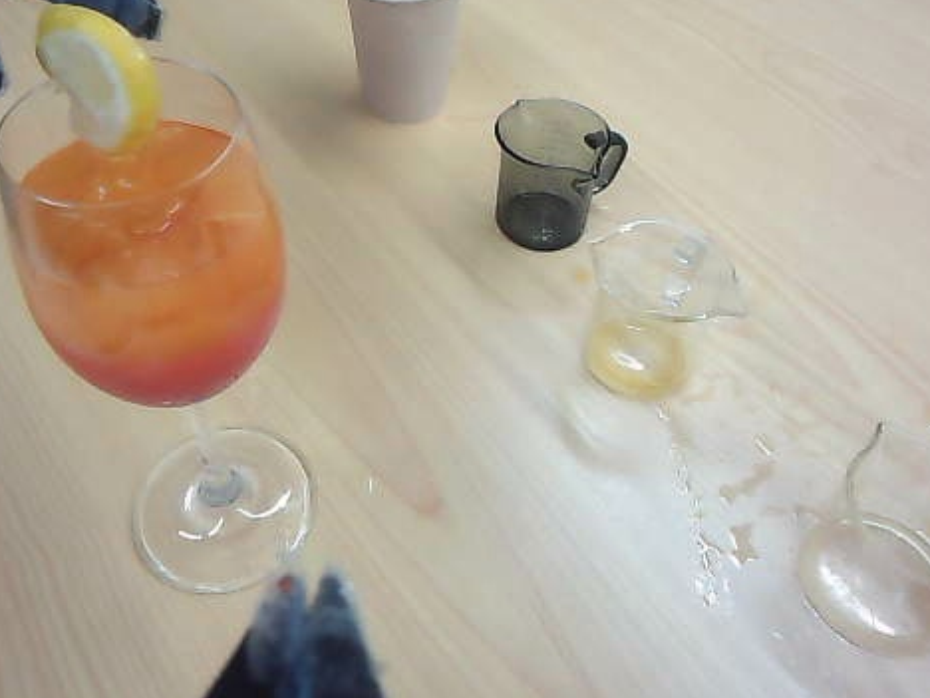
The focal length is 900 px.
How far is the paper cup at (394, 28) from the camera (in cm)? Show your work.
Real size ≈ 5.9 cm
Opposite edges: (352, 28), (456, 28)
Apparent size = 456 − 352 = 104 px
Depth = focal length × real size ÷ apparent size = 900 × 5.9 ÷ 104 = 51.1 cm
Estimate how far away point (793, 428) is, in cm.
40.5
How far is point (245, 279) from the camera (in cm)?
25.3
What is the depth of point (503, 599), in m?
0.35
